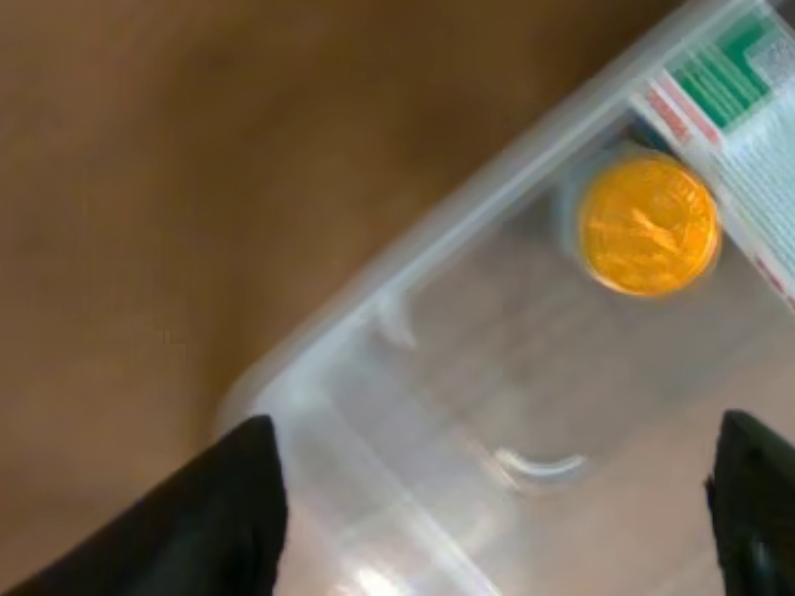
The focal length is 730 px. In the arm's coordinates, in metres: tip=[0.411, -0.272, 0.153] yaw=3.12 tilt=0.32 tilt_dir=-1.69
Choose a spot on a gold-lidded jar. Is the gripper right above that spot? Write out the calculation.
Gold-lidded jar: pixel (648, 228)
Spot straight below the gripper: (488, 233)
Offset right in the image: about 0.043 m
Offset up in the image: about 0.012 m
Image right, in the arm's axes = (cos(yaw), sin(yaw)) = (cos(3.12), sin(3.12)) = (-1.000, 0.022)
Image up, in the arm's axes = (-sin(yaw), cos(yaw)) = (-0.022, -1.000)
Move = offset right * image right + offset up * image up = 0.043 * (-1.000, 0.022) + 0.012 * (-0.022, -1.000) = (-0.043, -0.011) m
Goal = tip + move = (0.411, -0.272) + (-0.043, -0.011) = (0.368, -0.283) m
Length of the move = sqrt((-0.043)^2 + (-0.011)^2) = 0.044 m
Lined up (within 0.02 m)? 0.044 >= 0.02, so no
